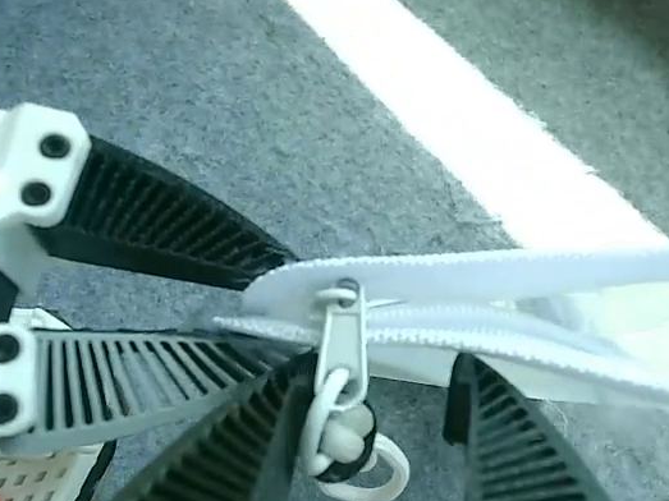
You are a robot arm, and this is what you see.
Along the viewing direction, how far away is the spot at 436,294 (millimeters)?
148 millimeters from the camera.
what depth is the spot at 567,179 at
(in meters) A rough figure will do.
The spot at 567,179 sits about 0.36 meters away.
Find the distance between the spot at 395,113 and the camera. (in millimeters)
The depth is 376 millimeters.
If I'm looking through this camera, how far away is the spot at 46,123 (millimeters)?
Its depth is about 130 millimeters.
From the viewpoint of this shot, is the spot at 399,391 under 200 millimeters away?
no
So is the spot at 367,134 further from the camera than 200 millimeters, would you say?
yes
